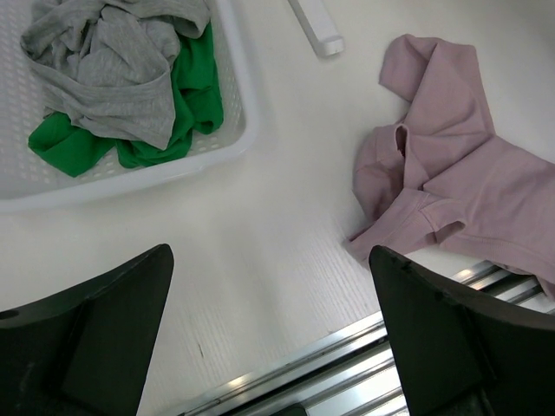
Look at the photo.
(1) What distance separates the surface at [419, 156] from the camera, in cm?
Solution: 37.4 cm
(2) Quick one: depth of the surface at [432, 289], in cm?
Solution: 9.6 cm
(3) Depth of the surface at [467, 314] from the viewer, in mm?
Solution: 79 mm
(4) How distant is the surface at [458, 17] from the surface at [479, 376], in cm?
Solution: 51.9 cm
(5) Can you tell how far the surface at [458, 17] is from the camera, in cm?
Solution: 45.1 cm
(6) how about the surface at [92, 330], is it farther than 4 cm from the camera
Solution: yes
